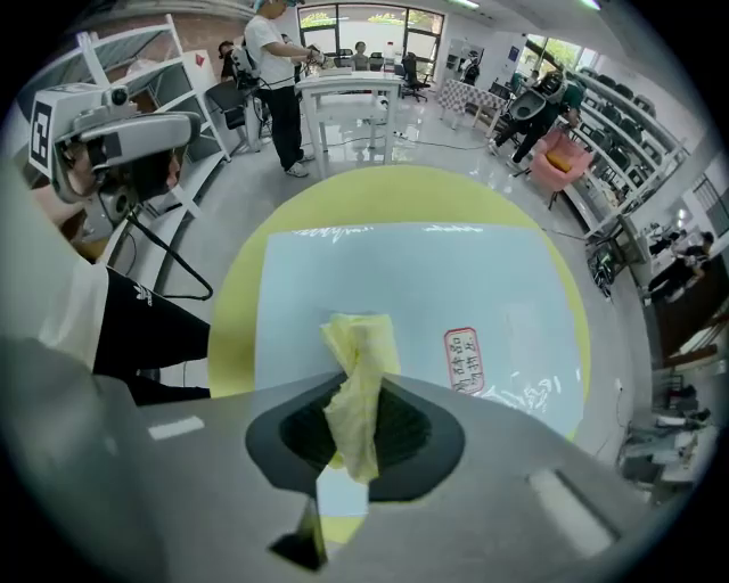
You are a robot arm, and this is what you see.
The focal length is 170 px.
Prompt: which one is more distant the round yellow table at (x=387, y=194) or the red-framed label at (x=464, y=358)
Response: round yellow table

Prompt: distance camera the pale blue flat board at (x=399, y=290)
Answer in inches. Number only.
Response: 5.2

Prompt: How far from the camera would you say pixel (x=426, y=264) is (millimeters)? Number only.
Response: 141

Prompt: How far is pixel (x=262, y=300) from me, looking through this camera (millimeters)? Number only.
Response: 128

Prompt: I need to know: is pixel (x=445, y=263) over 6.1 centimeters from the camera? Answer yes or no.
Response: yes

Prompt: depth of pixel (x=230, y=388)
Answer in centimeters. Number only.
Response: 14.9

